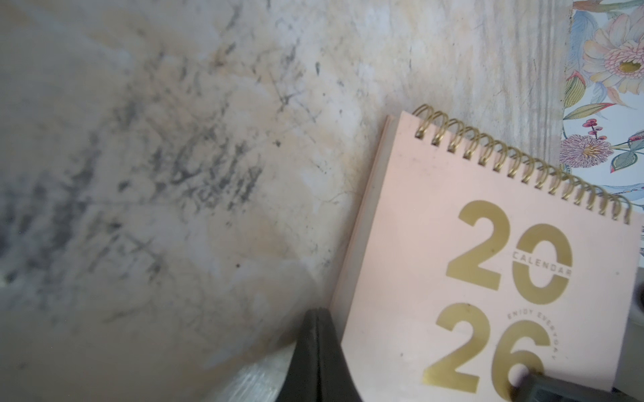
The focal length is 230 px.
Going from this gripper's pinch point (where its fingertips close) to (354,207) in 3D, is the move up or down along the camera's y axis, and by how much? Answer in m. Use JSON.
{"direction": "up", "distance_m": 0.046}

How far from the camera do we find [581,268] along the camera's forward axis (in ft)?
0.365

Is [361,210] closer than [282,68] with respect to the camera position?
No

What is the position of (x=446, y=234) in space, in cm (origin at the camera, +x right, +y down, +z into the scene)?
(5.7, 1.6, 10.1)

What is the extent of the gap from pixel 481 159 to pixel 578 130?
0.576m

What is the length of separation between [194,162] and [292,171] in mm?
30

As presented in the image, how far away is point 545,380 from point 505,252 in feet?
0.188

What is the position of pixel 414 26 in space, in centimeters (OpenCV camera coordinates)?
(4.6, -7.7, 11.0)

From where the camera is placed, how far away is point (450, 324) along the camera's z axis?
4.00 inches

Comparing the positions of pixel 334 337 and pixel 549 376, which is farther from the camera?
pixel 549 376

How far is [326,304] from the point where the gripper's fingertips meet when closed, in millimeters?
8

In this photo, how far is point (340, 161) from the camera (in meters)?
0.092

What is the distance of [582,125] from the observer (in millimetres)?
441

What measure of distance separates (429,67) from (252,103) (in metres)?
0.106

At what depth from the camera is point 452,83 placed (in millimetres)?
141

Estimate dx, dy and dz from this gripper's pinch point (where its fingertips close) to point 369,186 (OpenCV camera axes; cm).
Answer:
(2.3, -5.5, 0.6)

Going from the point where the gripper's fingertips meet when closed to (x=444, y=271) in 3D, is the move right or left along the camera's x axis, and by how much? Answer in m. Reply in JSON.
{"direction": "right", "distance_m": 0.056}

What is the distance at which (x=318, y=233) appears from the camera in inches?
3.56

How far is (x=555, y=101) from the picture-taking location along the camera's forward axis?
0.358 metres

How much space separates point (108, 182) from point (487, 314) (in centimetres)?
14.7

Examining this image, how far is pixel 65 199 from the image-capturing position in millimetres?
47

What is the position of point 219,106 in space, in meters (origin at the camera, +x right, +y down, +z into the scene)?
(-0.027, -0.023, 0.062)

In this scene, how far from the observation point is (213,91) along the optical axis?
6.1 centimetres

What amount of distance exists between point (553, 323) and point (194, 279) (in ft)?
0.524

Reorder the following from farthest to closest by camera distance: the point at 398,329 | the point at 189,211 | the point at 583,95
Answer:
the point at 583,95 → the point at 398,329 → the point at 189,211

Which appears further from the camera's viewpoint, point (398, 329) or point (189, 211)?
point (398, 329)

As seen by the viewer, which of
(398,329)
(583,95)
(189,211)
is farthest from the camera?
(583,95)
